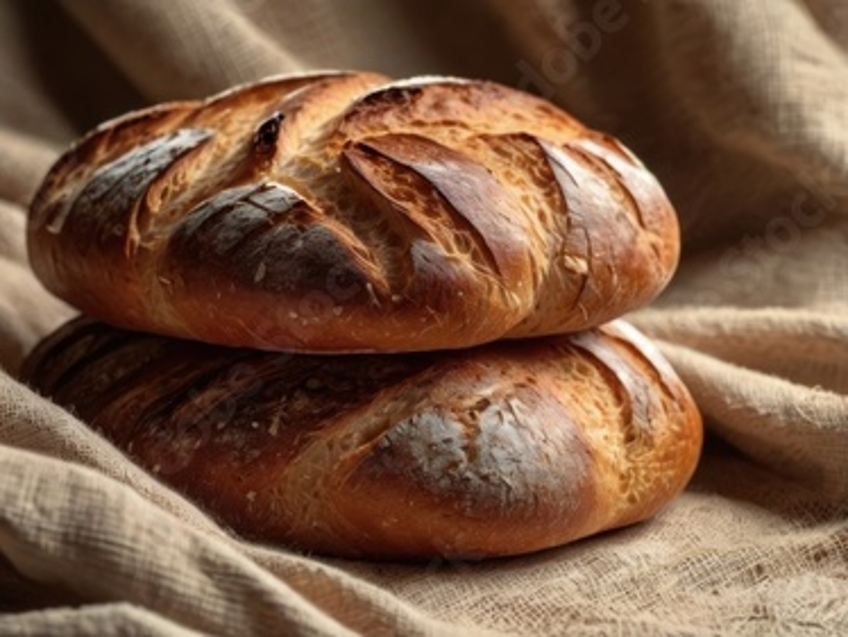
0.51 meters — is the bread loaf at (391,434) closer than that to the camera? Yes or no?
No.
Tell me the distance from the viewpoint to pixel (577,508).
82.3 centimeters.
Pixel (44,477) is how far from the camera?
73.4 centimeters.
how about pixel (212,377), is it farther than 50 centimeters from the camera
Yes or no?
Yes.
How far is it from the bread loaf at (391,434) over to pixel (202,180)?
12.5 centimeters.
